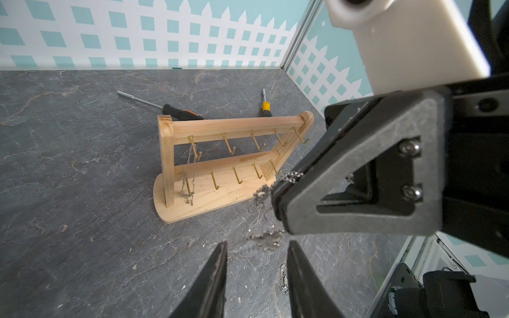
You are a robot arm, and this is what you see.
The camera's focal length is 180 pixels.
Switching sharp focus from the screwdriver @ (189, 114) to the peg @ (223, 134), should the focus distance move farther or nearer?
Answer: nearer
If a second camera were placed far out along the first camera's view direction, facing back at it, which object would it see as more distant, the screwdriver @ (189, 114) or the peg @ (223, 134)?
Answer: the peg
